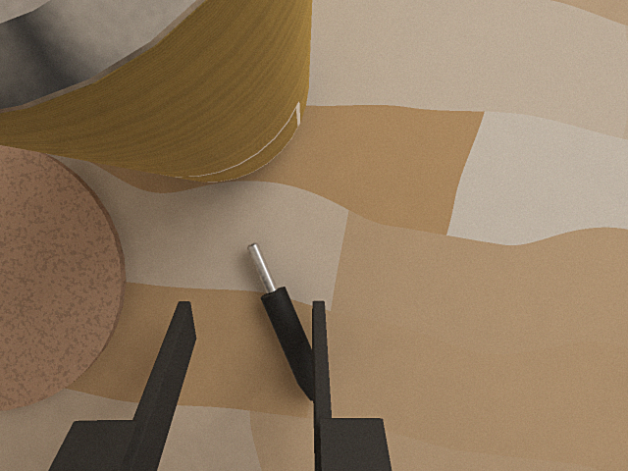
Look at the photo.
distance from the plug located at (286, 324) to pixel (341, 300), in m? It comes to 0.022 m.
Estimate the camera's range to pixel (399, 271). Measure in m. Around 0.157 m.
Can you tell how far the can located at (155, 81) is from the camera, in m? That's 0.042 m.
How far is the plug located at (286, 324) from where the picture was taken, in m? I'd estimate 0.148 m.
